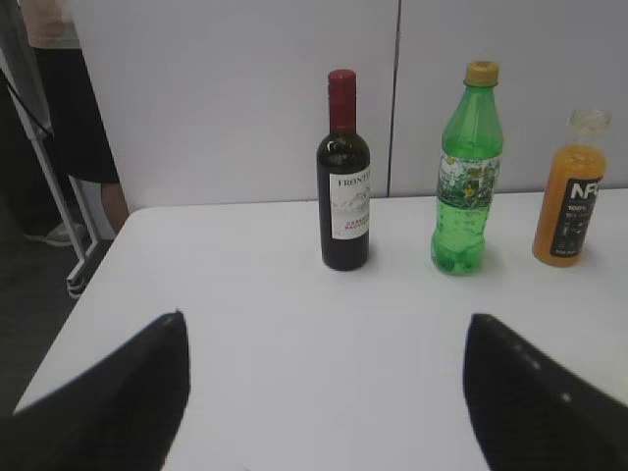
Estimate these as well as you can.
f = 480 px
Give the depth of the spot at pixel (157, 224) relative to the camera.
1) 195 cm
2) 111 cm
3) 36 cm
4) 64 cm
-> 4
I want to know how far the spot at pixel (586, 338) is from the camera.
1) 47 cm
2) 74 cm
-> 1
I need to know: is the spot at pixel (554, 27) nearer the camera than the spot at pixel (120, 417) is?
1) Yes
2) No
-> 2
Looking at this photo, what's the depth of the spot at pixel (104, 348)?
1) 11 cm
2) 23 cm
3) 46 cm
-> 3
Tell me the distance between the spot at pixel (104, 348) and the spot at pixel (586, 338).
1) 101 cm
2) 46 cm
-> 2
